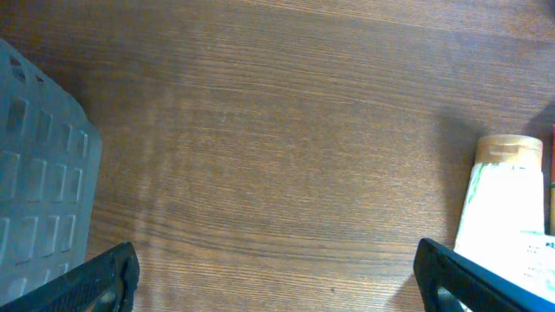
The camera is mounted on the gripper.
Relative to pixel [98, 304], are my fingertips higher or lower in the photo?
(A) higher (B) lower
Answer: A
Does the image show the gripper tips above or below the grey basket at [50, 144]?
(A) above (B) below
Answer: B
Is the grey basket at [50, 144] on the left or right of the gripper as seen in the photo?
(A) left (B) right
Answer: A
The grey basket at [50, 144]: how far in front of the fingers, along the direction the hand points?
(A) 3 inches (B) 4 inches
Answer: B
